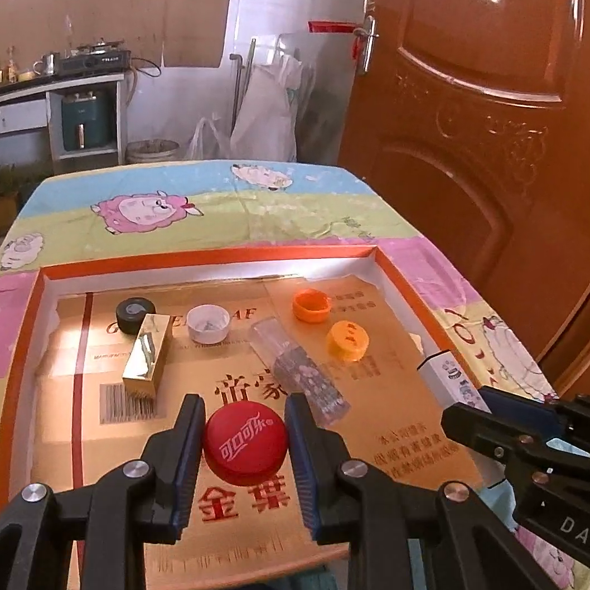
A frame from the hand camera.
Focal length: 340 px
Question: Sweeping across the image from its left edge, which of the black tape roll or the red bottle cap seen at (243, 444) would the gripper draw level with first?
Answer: the black tape roll

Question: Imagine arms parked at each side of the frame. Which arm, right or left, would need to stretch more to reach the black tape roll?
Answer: right

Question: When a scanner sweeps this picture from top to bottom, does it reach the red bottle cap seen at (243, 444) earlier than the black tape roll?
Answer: no

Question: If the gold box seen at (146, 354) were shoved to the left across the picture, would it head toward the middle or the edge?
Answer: the edge

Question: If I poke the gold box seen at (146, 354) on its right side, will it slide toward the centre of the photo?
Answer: no

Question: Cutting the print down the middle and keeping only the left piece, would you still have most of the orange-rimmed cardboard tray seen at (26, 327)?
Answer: yes

